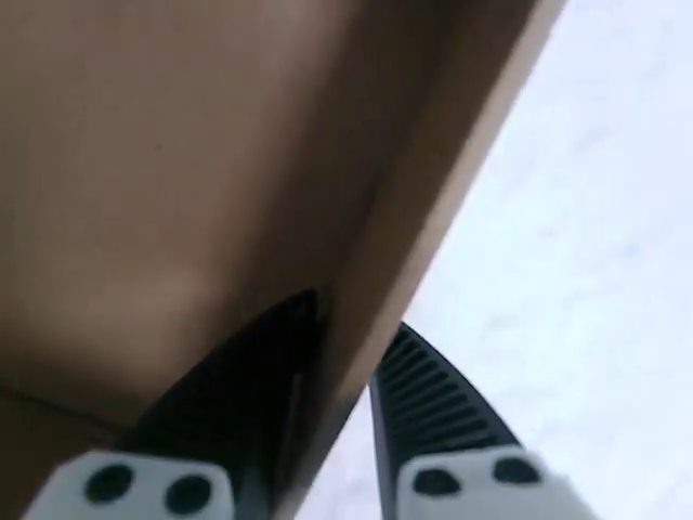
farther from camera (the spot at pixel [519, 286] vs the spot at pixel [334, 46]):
the spot at pixel [519, 286]
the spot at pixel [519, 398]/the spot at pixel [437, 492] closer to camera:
the spot at pixel [437, 492]
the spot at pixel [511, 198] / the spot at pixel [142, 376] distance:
5.0 inches
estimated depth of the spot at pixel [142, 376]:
6.3 inches
